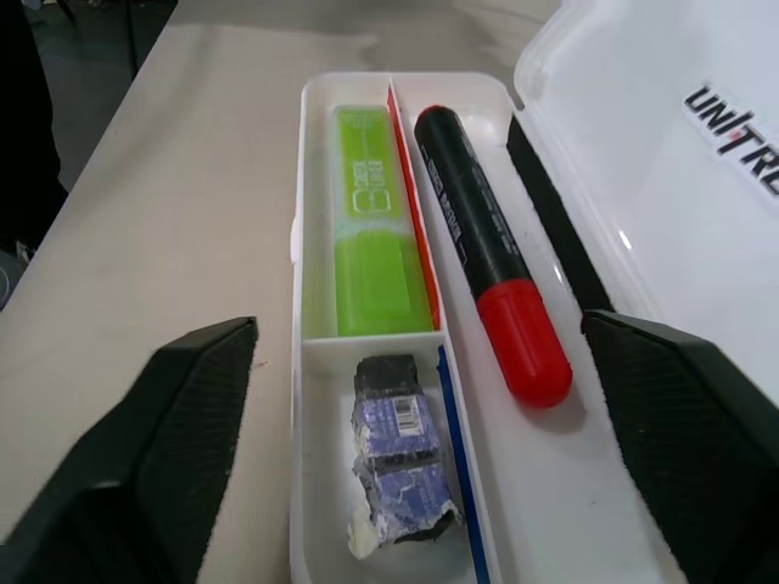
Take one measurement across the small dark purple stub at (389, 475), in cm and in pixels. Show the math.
Actual span ≈ 4.1 cm
Endpoints: (358, 363), (407, 539)
Span in the image = √((407 - 358)² + (539 - 363)²) = 183 px
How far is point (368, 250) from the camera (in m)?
0.140
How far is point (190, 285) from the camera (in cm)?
15.6
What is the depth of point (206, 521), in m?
0.072
